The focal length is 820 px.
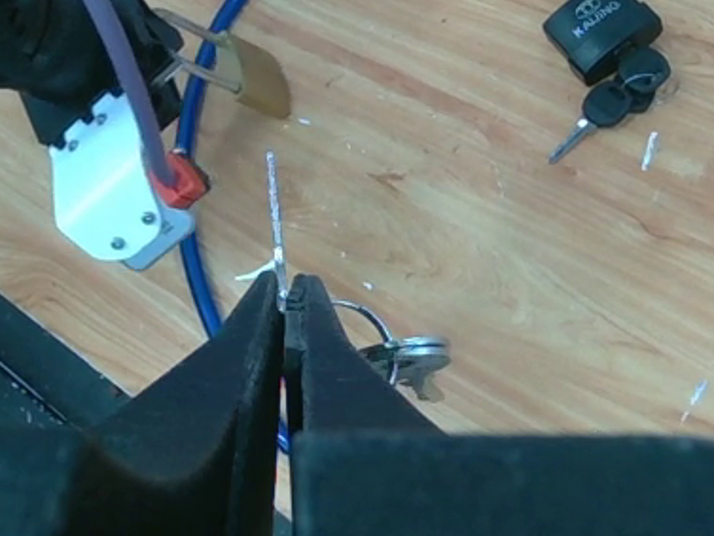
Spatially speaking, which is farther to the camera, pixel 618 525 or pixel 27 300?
pixel 27 300

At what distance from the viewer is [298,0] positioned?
1.898ft

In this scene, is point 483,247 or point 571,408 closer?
point 571,408

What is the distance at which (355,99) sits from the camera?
544mm

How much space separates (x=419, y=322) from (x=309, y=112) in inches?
6.50

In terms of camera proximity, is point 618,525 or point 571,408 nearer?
point 618,525

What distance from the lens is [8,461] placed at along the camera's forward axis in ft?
0.111

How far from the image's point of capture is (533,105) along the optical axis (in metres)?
0.515

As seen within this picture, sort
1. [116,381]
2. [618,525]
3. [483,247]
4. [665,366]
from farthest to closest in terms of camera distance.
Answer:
[116,381] → [483,247] → [665,366] → [618,525]

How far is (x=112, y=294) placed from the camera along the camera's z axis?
54.1cm

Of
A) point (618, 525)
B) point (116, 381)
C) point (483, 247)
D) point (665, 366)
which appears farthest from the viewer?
point (116, 381)

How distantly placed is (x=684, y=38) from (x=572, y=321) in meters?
0.195

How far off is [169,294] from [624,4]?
0.339 m

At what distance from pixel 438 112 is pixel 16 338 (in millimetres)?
325

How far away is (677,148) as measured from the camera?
19.15 inches

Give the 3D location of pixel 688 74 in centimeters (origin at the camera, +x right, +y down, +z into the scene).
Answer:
(20.4, -11.9, 49.8)

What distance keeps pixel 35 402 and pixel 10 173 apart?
0.572ft

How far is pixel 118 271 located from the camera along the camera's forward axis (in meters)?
0.546

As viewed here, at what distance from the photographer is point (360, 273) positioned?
0.507 m

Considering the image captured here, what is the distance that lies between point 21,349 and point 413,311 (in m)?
0.269

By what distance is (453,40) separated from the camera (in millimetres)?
541

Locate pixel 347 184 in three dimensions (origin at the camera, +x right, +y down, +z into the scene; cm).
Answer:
(-0.7, -5.5, 52.7)

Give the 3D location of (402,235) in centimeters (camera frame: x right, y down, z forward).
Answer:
(2.8, -2.1, 50.9)
